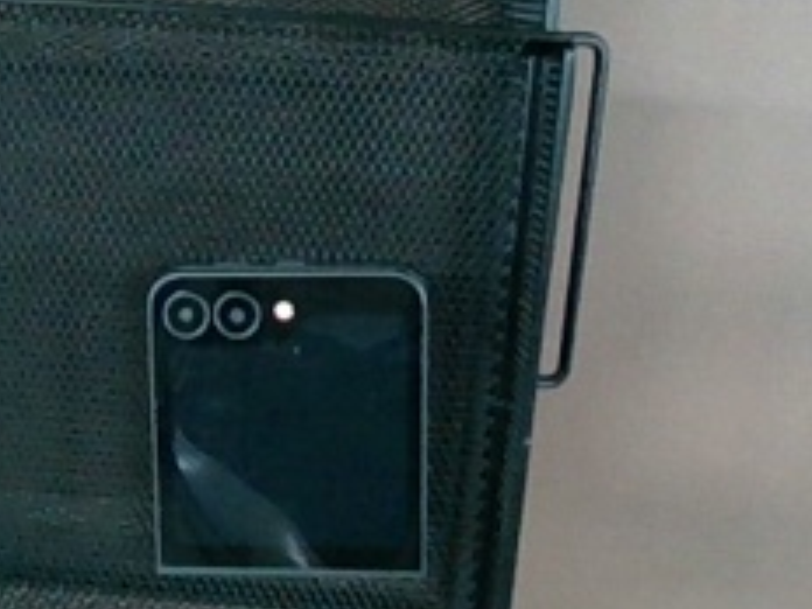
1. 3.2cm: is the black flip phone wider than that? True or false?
True
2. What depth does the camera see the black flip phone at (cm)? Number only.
34.8
